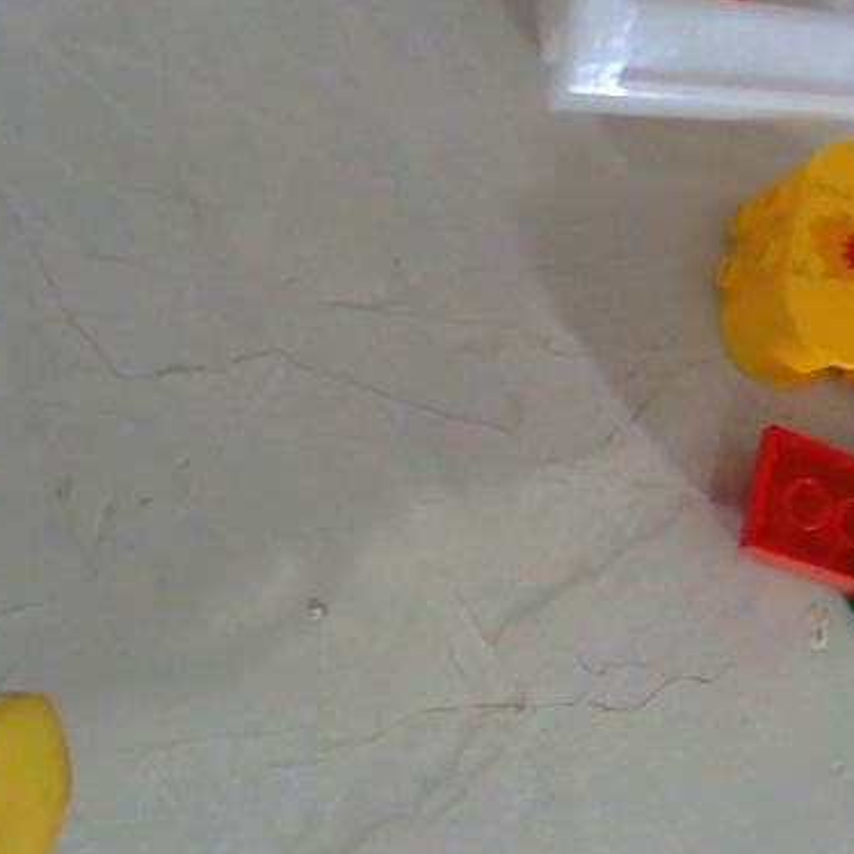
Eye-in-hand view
If I poke the red two-stud brick located at 830,514 on its right side, will it slide toward the centre of the photo?
Yes
If the picture loses rows of pixels from its top, does the red two-stud brick located at 830,514 outlast the rounded yellow block located at 816,279?
Yes
Does hugging the left side of the frame give more or less clearance from the red two-stud brick located at 830,514 than hugging the right side?
More
